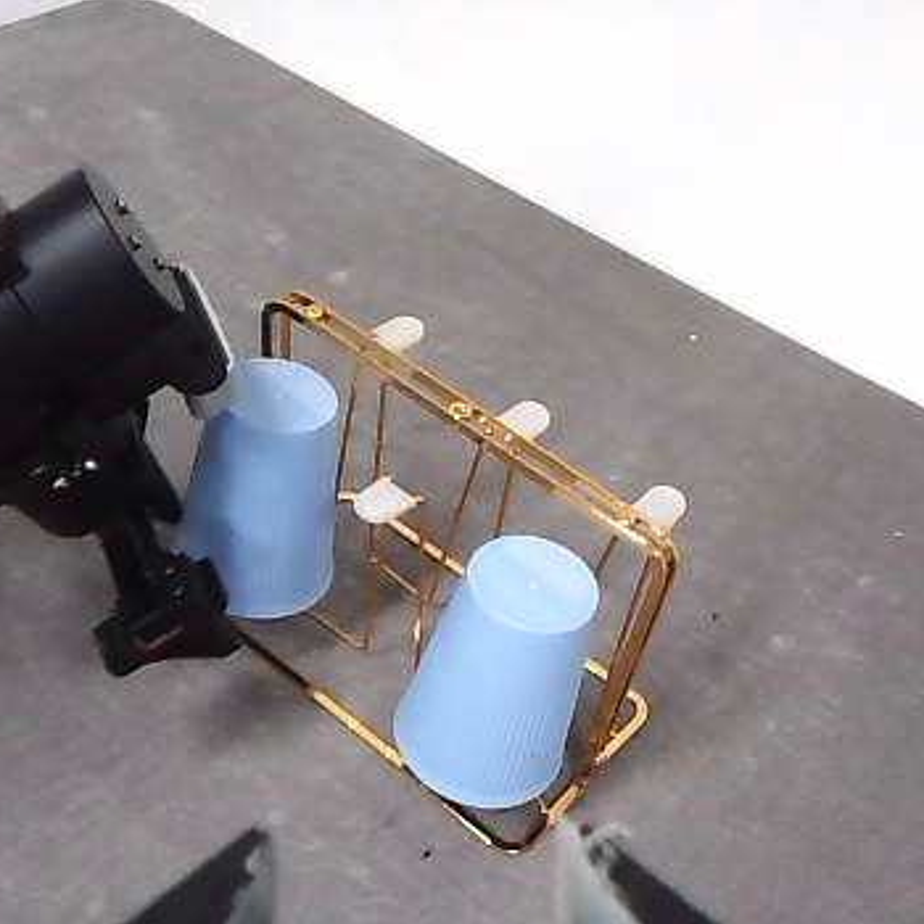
How far do the fingertips need to slide left or right to match up with the blue cup at [487, 703] in millimeters? A rough figure will do. -> right: 20
How far in the gripper's pointing direction does the blue cup at [487, 703] lie beyond the fingertips in millimeters? A rough figure will do. Leave out the unit. -> 333
